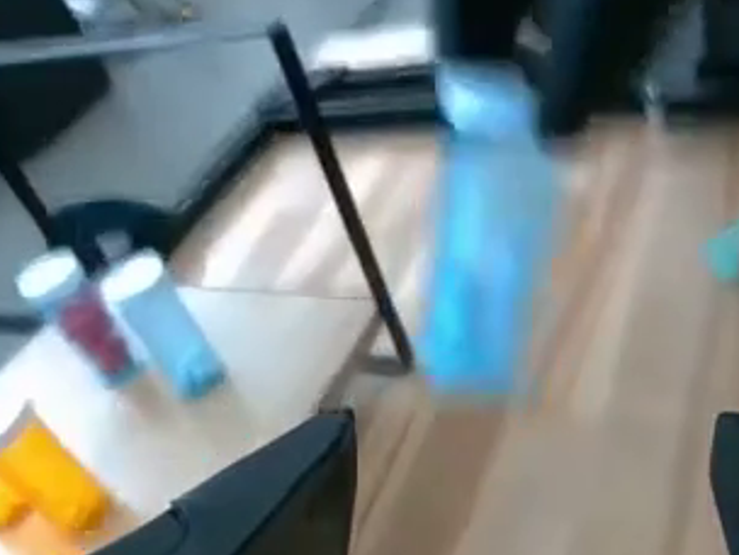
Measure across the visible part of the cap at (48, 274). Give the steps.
True size ≈ 2.7 cm
Opposite edges: (18, 285), (78, 265)
Apparent size = √((78 − 18)² + (285 − 265)²) = 63 px
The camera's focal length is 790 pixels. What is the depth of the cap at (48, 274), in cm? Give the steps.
Depth = focal length × true size / apparent size = 790 × 2.7 / 63 = 33.9 cm
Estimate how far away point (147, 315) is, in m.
0.322
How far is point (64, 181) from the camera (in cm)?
273.3
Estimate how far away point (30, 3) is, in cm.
298.1
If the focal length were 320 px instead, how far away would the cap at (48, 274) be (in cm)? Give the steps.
Depth = focal length × true size / apparent size = 320 × 2.7 / 63 = 13.7 cm
